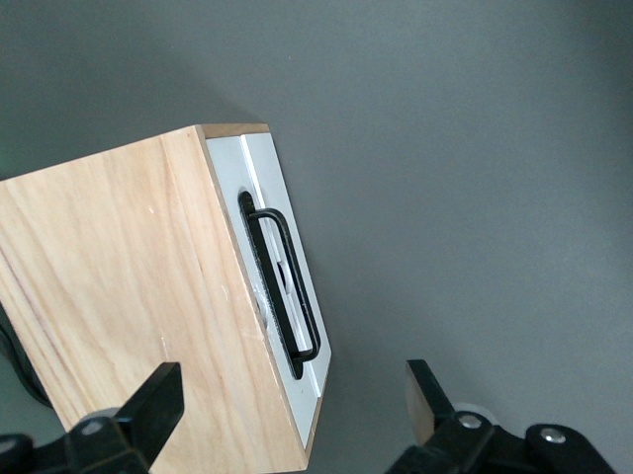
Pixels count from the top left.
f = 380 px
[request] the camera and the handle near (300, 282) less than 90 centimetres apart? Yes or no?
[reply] yes
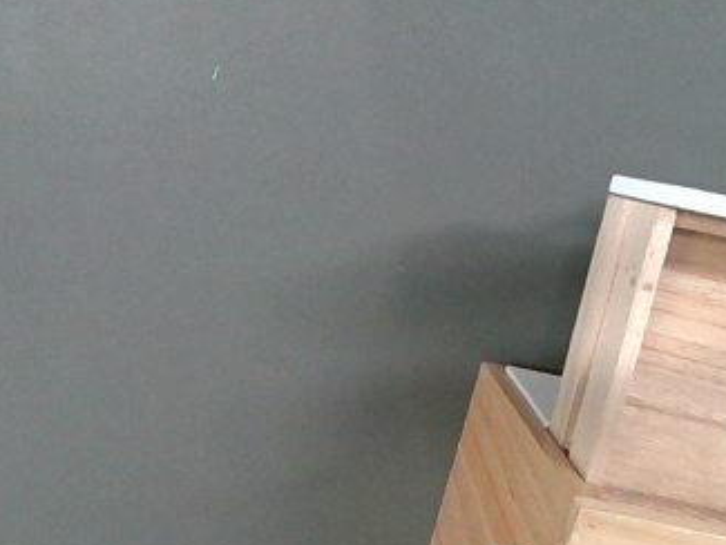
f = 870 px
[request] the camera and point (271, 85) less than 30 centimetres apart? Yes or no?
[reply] no
